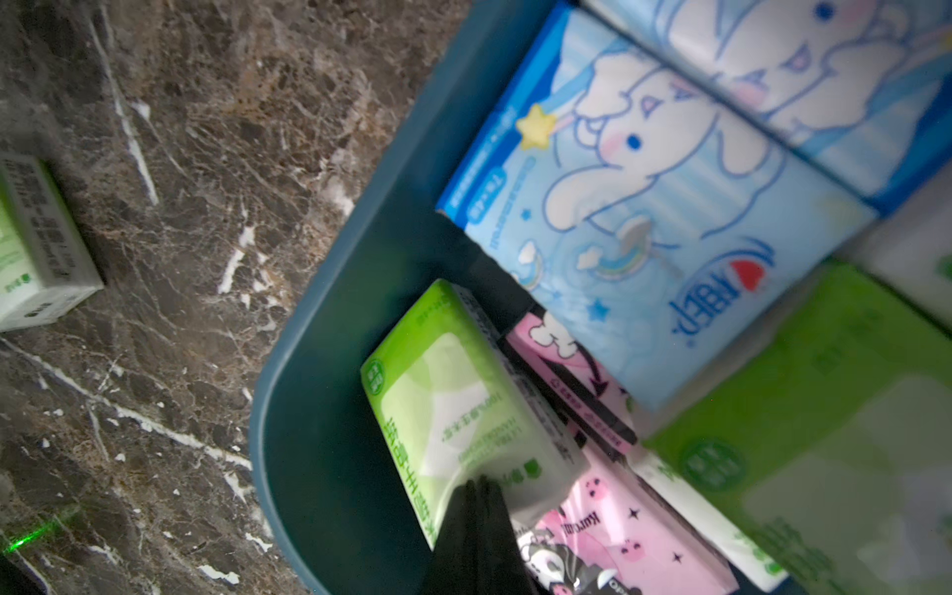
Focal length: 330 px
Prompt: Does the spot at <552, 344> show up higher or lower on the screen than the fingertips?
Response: higher

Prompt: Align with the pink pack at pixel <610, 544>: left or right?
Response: right

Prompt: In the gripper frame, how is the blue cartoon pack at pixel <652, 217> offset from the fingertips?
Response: 3.9 cm to the right; 7.1 cm up; 1.2 cm forward

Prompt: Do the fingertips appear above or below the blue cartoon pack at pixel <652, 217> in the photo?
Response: below

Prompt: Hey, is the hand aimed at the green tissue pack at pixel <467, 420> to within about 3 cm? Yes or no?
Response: yes

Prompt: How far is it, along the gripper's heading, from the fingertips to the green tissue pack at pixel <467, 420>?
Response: 1.1 cm

